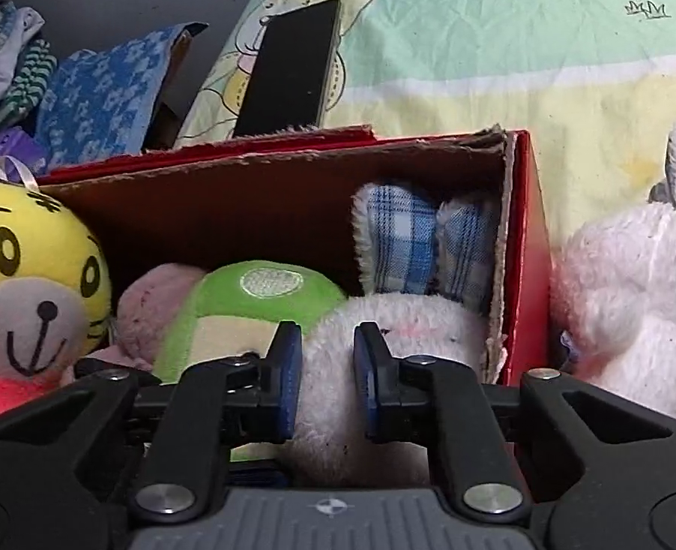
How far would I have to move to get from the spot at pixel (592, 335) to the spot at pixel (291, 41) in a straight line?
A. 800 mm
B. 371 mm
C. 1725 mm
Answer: B
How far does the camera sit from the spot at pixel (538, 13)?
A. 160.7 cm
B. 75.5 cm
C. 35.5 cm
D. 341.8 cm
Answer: C
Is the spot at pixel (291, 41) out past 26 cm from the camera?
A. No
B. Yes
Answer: B
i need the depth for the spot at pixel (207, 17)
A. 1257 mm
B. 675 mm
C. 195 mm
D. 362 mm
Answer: B
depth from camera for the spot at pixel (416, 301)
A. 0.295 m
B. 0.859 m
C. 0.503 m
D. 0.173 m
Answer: D
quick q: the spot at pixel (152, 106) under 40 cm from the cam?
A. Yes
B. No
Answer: B
